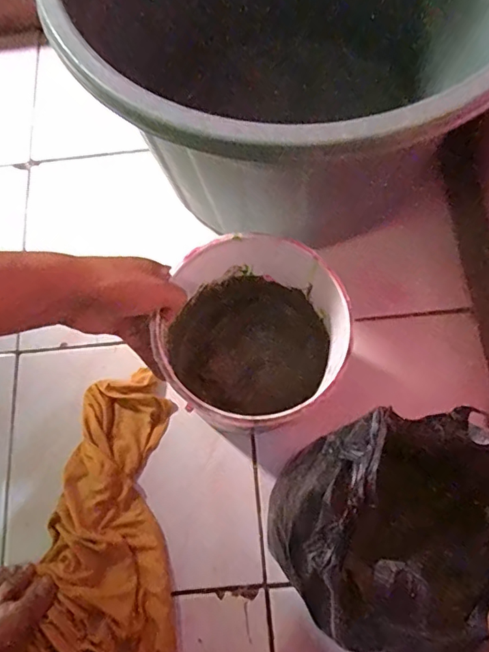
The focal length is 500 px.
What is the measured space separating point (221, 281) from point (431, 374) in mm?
280

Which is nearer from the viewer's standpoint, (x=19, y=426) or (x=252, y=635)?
(x=252, y=635)

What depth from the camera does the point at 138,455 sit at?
0.599 meters

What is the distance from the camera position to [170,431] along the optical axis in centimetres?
61.4

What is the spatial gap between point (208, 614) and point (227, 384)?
252 millimetres

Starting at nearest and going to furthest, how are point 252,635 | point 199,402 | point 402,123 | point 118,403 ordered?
point 402,123
point 199,402
point 252,635
point 118,403

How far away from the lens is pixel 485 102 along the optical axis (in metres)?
0.400

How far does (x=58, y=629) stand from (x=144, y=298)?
15.44 inches

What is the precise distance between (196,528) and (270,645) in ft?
0.479

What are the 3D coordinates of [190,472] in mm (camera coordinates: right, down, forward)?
(-66, 179, 606)

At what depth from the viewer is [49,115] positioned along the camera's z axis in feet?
2.743

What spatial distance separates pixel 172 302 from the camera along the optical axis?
443mm

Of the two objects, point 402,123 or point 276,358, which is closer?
point 402,123

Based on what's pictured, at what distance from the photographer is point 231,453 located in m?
0.616

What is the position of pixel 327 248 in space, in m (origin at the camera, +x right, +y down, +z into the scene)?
(0.112, -0.104, 0.675)

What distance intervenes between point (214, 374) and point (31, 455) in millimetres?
274

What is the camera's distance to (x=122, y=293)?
0.397 metres

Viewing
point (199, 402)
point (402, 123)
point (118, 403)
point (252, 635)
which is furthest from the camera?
point (118, 403)

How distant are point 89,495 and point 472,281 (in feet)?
1.815

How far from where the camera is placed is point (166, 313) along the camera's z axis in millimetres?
461

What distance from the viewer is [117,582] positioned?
556 mm

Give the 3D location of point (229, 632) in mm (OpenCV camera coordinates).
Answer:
(-16, 336, 542)

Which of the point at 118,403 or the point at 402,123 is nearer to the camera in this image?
the point at 402,123
